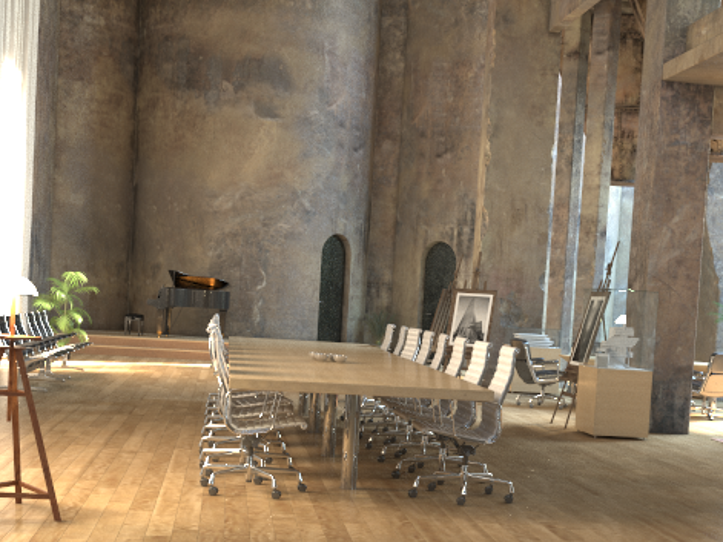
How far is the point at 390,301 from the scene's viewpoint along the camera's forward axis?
29.9 meters

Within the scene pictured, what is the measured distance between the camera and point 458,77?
93.9 ft

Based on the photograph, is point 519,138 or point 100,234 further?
point 100,234

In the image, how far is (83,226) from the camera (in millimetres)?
27911

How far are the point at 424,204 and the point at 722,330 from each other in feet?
30.0

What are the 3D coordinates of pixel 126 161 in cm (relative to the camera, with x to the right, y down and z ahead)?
(-484, -222, 2894)

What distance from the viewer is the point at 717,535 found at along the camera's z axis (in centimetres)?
780

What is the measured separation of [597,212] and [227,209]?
931 cm

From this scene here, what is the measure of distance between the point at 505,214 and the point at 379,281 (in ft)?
28.1

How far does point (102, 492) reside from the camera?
328 inches

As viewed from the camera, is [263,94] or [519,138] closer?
[519,138]

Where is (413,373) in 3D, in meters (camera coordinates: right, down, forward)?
(0.38, 0.74, 9.72)

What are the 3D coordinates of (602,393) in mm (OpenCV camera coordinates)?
(2471, 1253, 13660)

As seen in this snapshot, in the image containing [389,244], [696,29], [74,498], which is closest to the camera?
[74,498]

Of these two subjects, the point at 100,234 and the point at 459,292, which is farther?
the point at 100,234

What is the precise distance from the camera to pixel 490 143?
2159cm

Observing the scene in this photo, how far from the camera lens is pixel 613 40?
20947mm

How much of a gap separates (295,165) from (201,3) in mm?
3648

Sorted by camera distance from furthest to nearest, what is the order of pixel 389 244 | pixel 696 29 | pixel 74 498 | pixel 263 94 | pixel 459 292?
pixel 389 244, pixel 263 94, pixel 459 292, pixel 696 29, pixel 74 498

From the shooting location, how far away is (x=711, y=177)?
21419 millimetres

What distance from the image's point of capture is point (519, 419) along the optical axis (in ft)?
50.8

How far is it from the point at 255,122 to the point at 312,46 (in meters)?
1.94

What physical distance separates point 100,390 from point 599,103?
9.09 m
